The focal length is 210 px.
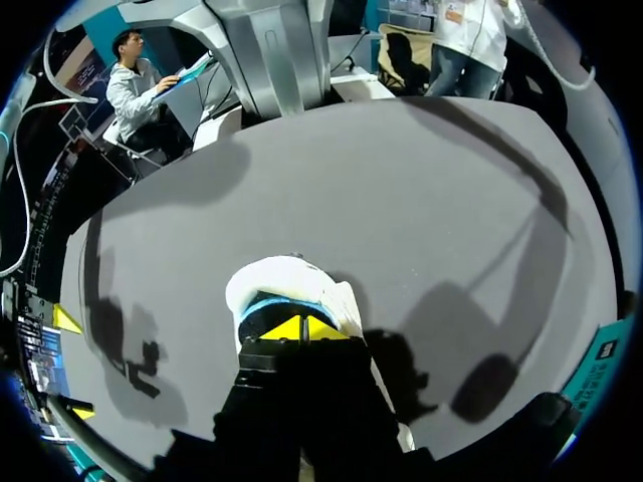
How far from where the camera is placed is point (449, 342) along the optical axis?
0.543 feet

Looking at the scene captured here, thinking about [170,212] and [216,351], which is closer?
[216,351]

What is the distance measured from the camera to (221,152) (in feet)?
1.026

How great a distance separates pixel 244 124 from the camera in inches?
27.71

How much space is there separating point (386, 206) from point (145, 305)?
0.355m

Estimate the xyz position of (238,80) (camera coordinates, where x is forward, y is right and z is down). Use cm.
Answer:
(49.7, -23.8, -50.1)

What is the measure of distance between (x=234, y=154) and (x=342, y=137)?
0.558ft

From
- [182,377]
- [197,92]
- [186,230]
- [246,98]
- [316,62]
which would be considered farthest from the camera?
[197,92]

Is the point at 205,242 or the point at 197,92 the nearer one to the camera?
the point at 205,242

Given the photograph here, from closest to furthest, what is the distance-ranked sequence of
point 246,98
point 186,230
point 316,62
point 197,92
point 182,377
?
1. point 182,377
2. point 186,230
3. point 316,62
4. point 246,98
5. point 197,92

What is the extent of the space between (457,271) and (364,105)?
30.4 cm

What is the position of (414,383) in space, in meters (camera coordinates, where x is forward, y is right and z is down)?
(0.156, 0.098, 0.139)

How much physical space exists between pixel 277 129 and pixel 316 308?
31.0 centimetres

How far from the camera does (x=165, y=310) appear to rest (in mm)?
219

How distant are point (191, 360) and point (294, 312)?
0.645 feet

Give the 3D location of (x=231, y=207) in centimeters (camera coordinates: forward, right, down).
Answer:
(26.3, -10.9, -4.4)

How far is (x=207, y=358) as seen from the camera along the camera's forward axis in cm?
19.1

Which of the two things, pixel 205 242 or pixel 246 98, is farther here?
pixel 246 98

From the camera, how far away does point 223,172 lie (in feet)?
0.958

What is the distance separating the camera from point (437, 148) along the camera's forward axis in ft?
0.848

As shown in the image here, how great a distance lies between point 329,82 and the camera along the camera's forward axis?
60.6cm

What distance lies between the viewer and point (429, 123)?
282 millimetres

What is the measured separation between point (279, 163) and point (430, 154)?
217 mm
